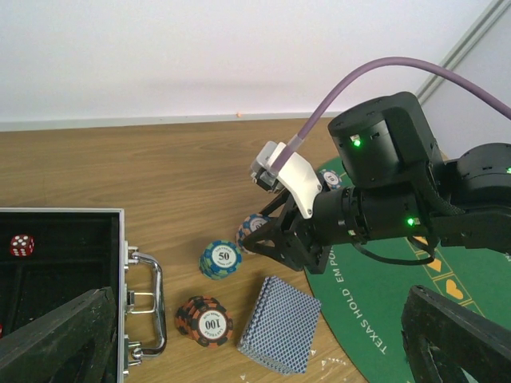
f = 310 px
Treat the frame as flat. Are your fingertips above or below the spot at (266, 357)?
above
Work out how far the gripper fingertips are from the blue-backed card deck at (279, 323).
26 centimeters
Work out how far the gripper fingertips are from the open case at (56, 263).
29 centimeters
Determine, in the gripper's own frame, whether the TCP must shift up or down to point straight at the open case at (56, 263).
down
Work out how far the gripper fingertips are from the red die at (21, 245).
31 centimeters
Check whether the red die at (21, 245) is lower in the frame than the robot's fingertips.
no
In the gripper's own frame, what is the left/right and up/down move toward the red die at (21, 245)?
left by 23 centimeters, down by 10 centimeters
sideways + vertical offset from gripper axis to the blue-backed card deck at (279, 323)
right by 3 centimeters, down by 19 centimeters
